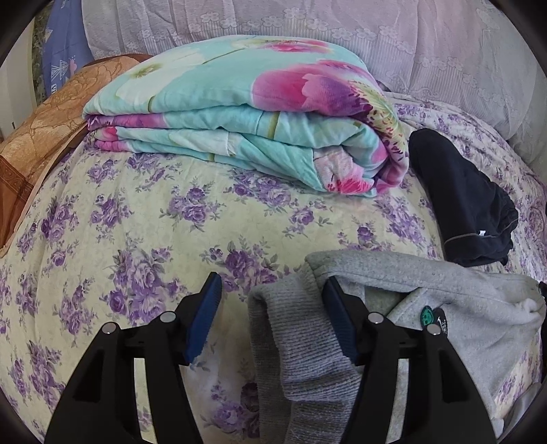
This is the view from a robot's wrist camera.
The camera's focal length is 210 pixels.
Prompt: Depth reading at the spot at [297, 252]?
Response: 16.3 centimeters

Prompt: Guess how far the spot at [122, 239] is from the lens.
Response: 15.1 centimeters

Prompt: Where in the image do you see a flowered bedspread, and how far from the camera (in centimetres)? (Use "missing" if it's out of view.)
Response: [143, 218], 16.7 centimeters

